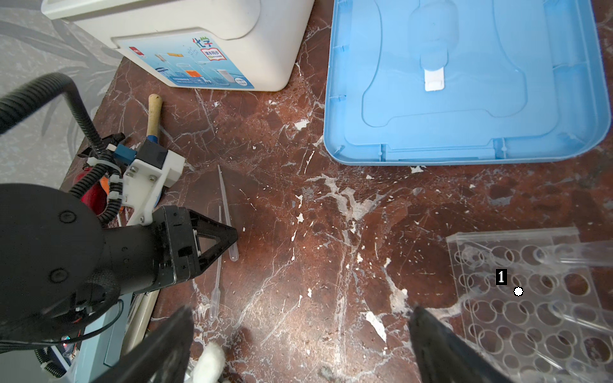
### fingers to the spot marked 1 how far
approximately 21.1 cm

